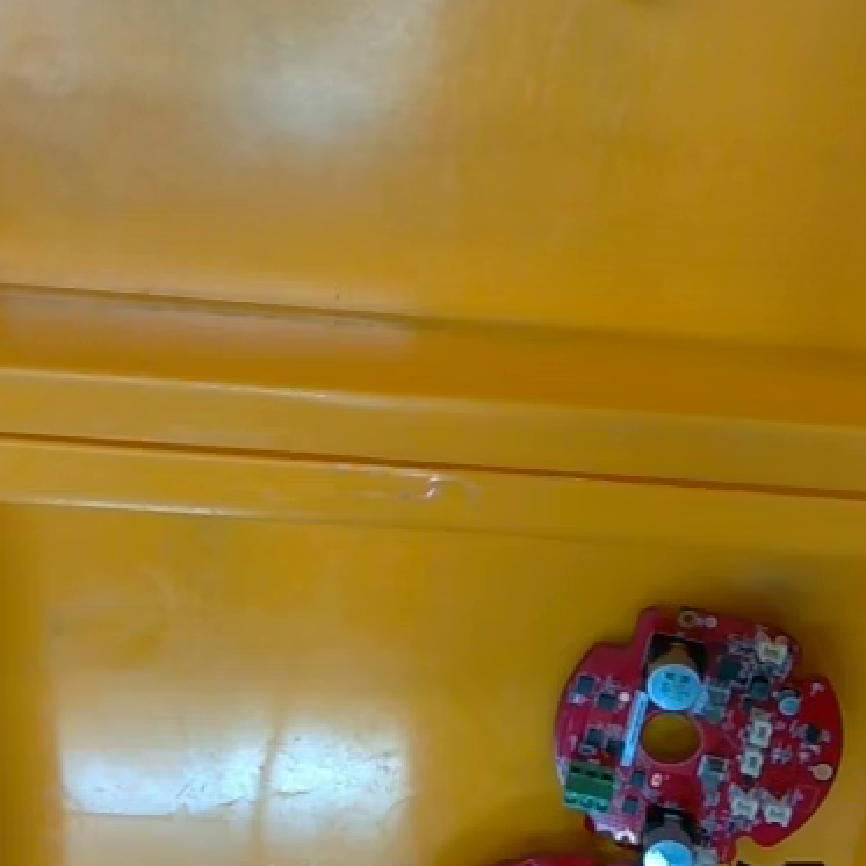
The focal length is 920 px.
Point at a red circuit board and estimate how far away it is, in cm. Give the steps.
Location: (760, 748)
Edge pixels: (569, 684), (831, 787)
Size in the image = √((831 − 569)² + (787 − 684)²) = 282 px
Real size ≈ 9.1 cm
Distance = focal length × real size ÷ size in the image = 920 × 9.1 ÷ 282 = 29.7 cm
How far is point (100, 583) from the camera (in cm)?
27.3
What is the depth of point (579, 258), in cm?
24.9
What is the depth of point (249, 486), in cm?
19.9
